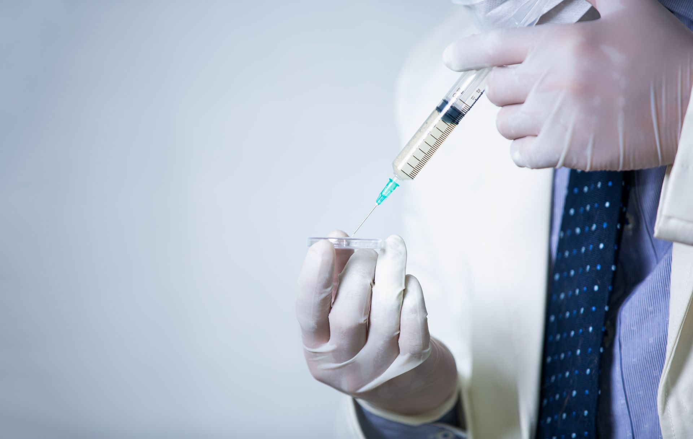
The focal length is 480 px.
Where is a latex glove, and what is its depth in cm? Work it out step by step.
Pixel: (372, 329)
Opposite edges: (314, 244), (429, 411)
Apparent span = √((429 − 314)² + (411 − 244)²) = 203 px
Actual span ≈ 12.5 cm
Distance from the camera = focal length × actual span / apparent span = 480 × 12.5 / 203 = 29.6 cm
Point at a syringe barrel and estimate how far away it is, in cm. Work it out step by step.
Pixel: (439, 124)
Opposite edges: (398, 176), (485, 68)
Apparent span = √((485 − 398)² + (176 − 68)²) = 139 px
Actual span ≈ 9.4 cm
Distance from the camera = focal length × actual span / apparent span = 480 × 9.4 / 139 = 32.5 cm
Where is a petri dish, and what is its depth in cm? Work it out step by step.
Pixel: (349, 242)
Opposite edges: (308, 240), (382, 244)
Apparent span = √((382 − 308)² + (244 − 240)²) = 74 px
Actual span ≈ 4.4 cm
Distance from the camera = focal length × actual span / apparent span = 480 × 4.4 / 74 = 28.5 cm
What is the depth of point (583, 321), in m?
0.35
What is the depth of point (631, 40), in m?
0.27
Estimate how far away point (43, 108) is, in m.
0.39
